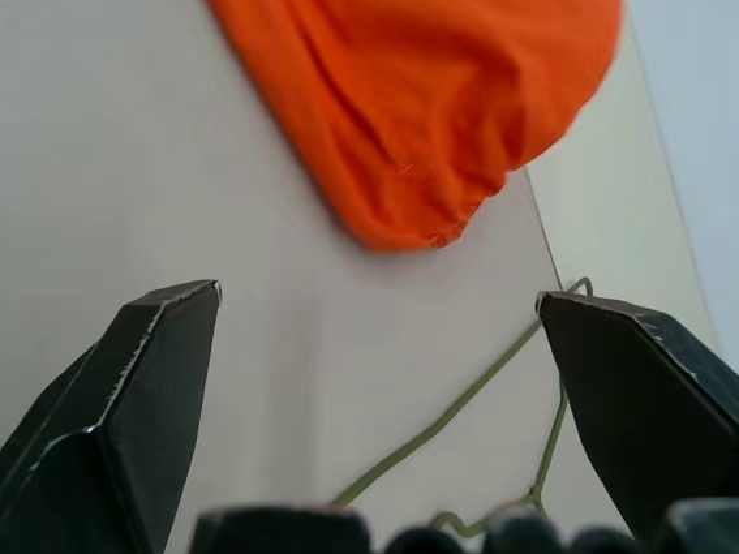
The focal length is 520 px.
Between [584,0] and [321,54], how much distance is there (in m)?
0.116

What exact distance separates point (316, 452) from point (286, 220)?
9.1 centimetres

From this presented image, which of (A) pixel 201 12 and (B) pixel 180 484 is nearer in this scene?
(B) pixel 180 484

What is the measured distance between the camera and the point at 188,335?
83mm

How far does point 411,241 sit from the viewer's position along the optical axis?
0.226m

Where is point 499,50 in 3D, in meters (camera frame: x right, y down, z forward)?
(0.049, -0.086, 0.195)

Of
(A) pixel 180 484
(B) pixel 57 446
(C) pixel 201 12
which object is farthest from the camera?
(C) pixel 201 12

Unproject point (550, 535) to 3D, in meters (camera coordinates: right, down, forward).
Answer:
(0.019, 0.028, 0.056)

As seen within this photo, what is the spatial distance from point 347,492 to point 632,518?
0.478 feet

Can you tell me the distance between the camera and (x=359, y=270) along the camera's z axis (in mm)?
235

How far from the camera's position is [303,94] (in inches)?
7.52

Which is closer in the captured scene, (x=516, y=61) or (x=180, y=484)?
(x=180, y=484)

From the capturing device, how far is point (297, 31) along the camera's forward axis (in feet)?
0.624

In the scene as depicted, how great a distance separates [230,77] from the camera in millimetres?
193

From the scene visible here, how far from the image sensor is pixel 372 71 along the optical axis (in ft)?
0.665

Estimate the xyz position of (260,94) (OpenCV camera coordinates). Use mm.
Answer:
(-44, -73, 201)

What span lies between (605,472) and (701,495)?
0.062 ft

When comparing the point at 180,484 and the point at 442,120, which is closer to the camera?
the point at 180,484

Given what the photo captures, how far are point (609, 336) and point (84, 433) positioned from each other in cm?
7.2

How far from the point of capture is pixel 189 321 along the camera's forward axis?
0.084 m

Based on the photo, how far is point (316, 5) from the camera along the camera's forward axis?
194 millimetres

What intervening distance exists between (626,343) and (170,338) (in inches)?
2.58

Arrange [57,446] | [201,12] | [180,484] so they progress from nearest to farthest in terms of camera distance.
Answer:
[57,446]
[180,484]
[201,12]
